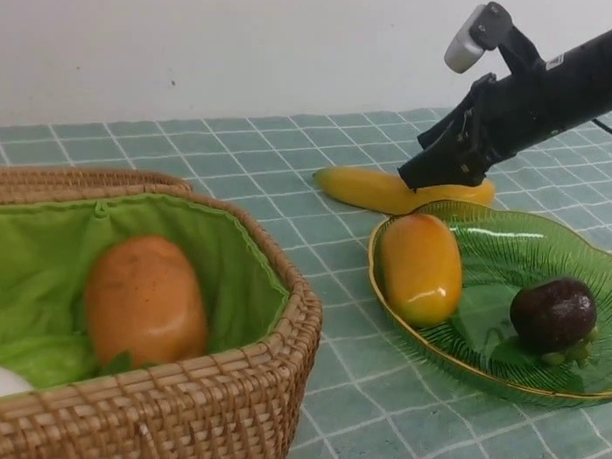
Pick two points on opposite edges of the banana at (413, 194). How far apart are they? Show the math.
Physical size ≈ 16.5 cm
Edge pixels: (318, 185), (490, 202)
Apparent size = √((490 - 318)² + (202 - 185)²) = 173 px
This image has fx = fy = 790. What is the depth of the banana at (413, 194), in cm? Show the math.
Distance from the camera = focal length × physical size / apparent size = 790 × 16.5 / 173 = 75.3 cm
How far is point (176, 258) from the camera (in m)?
0.45
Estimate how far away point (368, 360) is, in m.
0.58
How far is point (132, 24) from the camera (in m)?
0.73
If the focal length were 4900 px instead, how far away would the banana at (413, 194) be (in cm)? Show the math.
Distance from the camera = focal length × physical size / apparent size = 4900 × 16.5 / 173 = 467.3 cm
